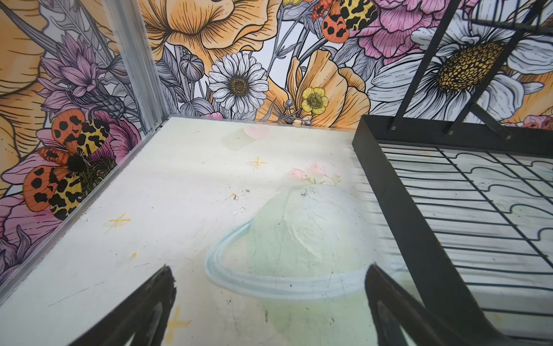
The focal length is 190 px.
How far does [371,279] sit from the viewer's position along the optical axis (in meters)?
0.10

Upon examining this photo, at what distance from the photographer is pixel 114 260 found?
19.7cm

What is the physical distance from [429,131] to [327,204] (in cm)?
23.1

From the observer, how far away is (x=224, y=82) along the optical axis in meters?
0.41

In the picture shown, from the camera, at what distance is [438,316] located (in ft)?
0.53

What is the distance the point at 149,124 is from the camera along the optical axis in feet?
1.42

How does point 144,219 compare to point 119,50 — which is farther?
point 119,50

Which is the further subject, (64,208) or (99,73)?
(99,73)

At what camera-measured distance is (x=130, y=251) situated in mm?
205

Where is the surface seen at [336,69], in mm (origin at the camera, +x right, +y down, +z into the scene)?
(120, -193, 388)

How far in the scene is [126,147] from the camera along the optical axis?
1.234ft

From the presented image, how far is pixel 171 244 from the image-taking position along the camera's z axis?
0.21 m

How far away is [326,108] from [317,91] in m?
0.04

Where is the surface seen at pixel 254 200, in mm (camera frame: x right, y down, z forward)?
(-31, 35, 267)

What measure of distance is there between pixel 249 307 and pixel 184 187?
6.76 inches

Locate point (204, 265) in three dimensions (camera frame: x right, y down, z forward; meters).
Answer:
(-0.075, 0.089, 0.202)

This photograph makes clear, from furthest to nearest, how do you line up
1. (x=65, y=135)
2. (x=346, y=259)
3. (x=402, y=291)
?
(x=65, y=135) → (x=346, y=259) → (x=402, y=291)

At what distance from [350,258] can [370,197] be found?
0.10 metres

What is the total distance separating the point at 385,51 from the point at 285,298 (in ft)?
1.37

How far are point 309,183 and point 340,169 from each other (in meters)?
0.07

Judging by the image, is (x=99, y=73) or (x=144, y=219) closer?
(x=144, y=219)

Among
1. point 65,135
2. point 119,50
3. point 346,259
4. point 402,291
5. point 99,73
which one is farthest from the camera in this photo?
point 119,50

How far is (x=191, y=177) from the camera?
29.0 centimetres
